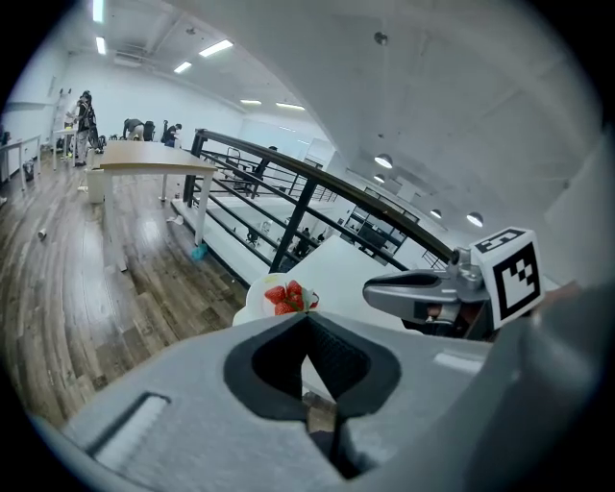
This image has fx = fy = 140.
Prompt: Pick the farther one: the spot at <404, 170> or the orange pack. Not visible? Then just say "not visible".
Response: not visible

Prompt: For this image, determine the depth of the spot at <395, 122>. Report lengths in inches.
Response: 119.4 inches

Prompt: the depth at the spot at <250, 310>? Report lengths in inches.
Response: 8.1 inches

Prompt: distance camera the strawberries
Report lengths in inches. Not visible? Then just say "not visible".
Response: 9.1 inches

